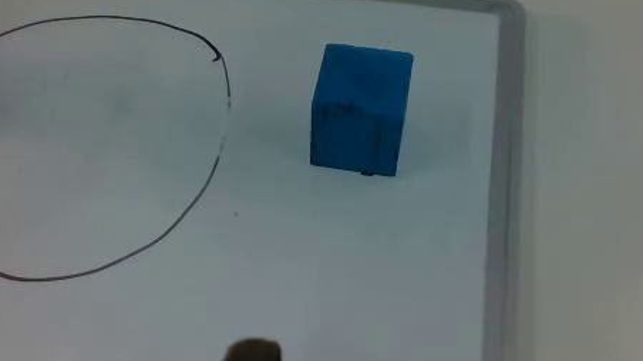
Is the blue cube's width under 2.8 cm? (Y/N) N
Q: distance between the blue cube at column 363, row 81 and the board at column 78, row 135, in cm? Best guess: 17.4 cm.
